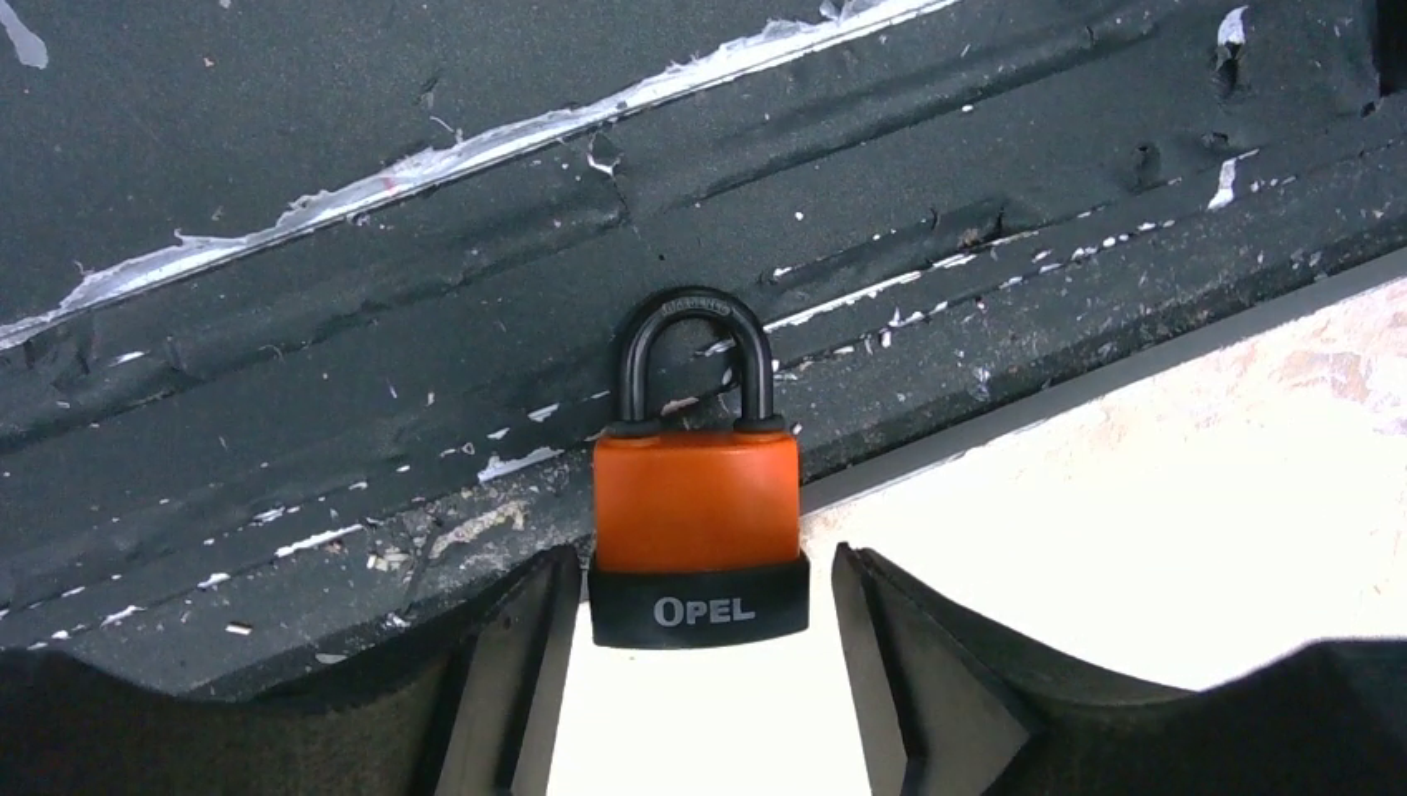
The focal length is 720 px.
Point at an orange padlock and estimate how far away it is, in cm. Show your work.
Position in the image: (701, 567)
Opposite edges: (698, 287), (698, 647)
Apparent size = 647 − 287 = 360 px
True size ≈ 7.2 cm
Depth = focal length × true size ÷ apparent size = 720 × 7.2 ÷ 360 = 14.4 cm
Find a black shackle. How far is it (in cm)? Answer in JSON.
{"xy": [676, 305], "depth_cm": 14.9}
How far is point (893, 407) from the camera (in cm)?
16.6
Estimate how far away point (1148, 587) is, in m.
0.18
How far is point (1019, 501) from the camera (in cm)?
17.5
